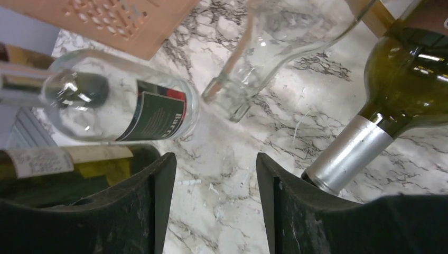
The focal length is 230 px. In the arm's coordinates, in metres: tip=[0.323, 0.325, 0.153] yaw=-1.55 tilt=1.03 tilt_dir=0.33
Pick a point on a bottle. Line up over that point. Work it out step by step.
Bottle: at (406, 67)
Spot straight below the gripper: (274, 152)
Error right in the image ≈ 0.111 m
Error up in the image ≈ 0.054 m
Image right, in the arm's axes = (cos(yaw), sin(yaw)) = (cos(-1.55), sin(-1.55)) = (0.021, -1.000)
Image up, in the arm's axes = (-sin(yaw), cos(yaw)) = (1.000, 0.021)
Move = error right × image right + error up × image up = 0.111 × (0.021, -1.000) + 0.054 × (1.000, 0.021) = (0.056, -0.110) m
Goal = tip + move = (0.323, 0.325) + (0.056, -0.110) = (0.379, 0.215) m
Length of the move = √(0.056² + (-0.110)²) = 0.123 m
Lined up before moving (within 0.02 m)? 0.123 ≥ 0.02, so no
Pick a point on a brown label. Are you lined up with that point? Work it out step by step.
Brown label: at (428, 18)
Spot straight below the gripper: (274, 152)
Error right in the image ≈ 0.121 m
Error up in the image ≈ 0.078 m
Image right, in the arm's axes = (cos(yaw), sin(yaw)) = (cos(-1.55), sin(-1.55)) = (0.021, -1.000)
Image up, in the arm's axes = (-sin(yaw), cos(yaw)) = (1.000, 0.021)
Move = error right × image right + error up × image up = 0.121 × (0.021, -1.000) + 0.078 × (1.000, 0.021) = (0.081, -0.119) m
Goal = tip + move = (0.323, 0.325) + (0.081, -0.119) = (0.404, 0.206) m
Length of the move = √(0.081² + (-0.119)²) = 0.144 m
Lined up (within 0.02 m)? 0.144 ≥ 0.02, so no
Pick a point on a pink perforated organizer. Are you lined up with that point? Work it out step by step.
Pink perforated organizer: at (131, 25)
Spot straight below the gripper: (274, 152)
Error right in the image ≈ -0.166 m
Error up in the image ≈ 0.167 m
Image right, in the arm's axes = (cos(yaw), sin(yaw)) = (cos(-1.55), sin(-1.55)) = (0.021, -1.000)
Image up, in the arm's axes = (-sin(yaw), cos(yaw)) = (1.000, 0.021)
Move = error right × image right + error up × image up = -0.166 × (0.021, -1.000) + 0.167 × (1.000, 0.021) = (0.164, 0.170) m
Goal = tip + move = (0.323, 0.325) + (0.164, 0.170) = (0.487, 0.495) m
Length of the move = √(0.164² + 0.170²) = 0.236 m
Lined up (within 0.02 m)? 0.236 ≥ 0.02, so no
